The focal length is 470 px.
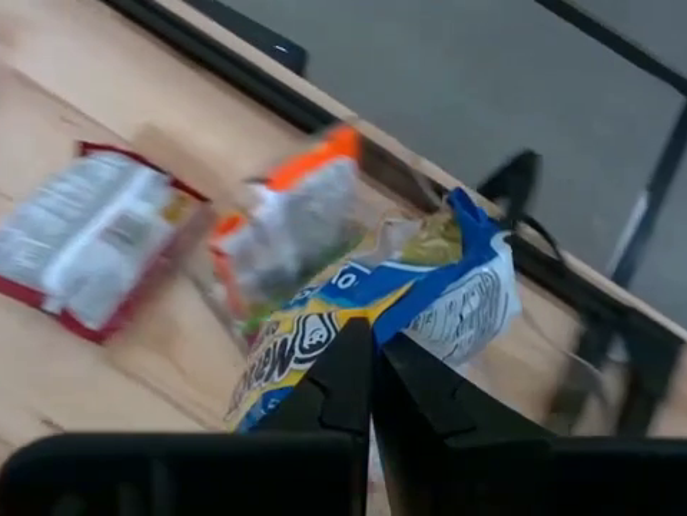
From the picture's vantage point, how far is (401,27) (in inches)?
59.81

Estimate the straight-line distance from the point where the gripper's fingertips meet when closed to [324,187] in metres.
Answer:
0.18

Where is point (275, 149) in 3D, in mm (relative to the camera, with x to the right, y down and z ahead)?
(-60, -94, 405)

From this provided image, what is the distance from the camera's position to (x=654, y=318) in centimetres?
42.0

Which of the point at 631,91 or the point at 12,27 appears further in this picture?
the point at 631,91

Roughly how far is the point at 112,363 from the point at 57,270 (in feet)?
0.28

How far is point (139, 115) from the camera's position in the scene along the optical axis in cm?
39.0

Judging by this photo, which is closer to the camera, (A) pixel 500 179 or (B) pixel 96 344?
(B) pixel 96 344

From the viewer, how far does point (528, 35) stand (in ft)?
5.33

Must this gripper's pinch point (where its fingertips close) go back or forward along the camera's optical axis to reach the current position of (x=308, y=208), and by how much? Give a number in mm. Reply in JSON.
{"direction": "forward", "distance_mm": 166}

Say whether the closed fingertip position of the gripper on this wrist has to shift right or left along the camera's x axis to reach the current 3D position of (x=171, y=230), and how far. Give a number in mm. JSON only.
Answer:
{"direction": "left", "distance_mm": 133}

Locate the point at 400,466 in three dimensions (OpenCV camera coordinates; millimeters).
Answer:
(9, 35, 77)

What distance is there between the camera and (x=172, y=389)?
0.34 m

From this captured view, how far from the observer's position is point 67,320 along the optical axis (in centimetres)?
29.8

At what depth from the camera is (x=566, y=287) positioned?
1.353 feet

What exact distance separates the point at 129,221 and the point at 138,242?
0.02 meters

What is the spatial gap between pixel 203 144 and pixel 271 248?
0.17m

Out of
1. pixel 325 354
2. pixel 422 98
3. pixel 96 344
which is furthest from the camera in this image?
pixel 422 98

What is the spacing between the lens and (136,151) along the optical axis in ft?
1.25

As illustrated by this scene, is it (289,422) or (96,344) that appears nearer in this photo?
(289,422)

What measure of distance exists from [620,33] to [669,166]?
529 mm

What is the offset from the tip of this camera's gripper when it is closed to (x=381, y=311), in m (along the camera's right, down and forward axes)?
(0.002, -0.006, 0.003)

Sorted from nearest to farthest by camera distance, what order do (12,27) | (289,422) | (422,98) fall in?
(289,422) → (12,27) → (422,98)

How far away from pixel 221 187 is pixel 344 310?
296 millimetres

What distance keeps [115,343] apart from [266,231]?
0.17 metres

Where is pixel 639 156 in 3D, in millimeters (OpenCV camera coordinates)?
(990, -338, 1586)

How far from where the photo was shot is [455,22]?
1574mm
